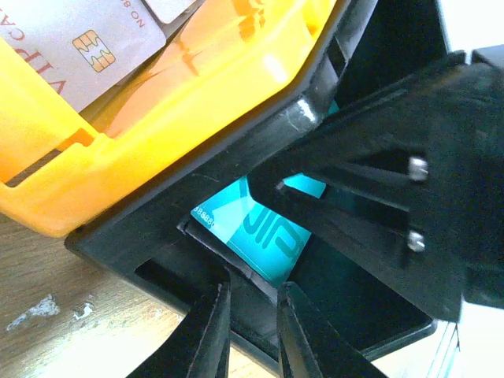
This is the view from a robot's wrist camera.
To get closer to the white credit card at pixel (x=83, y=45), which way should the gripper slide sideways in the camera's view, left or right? Left.
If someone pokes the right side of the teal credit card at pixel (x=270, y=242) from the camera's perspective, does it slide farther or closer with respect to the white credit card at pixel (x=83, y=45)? Closer.
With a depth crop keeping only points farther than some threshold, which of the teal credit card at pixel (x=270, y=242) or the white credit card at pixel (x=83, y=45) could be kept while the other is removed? The teal credit card.
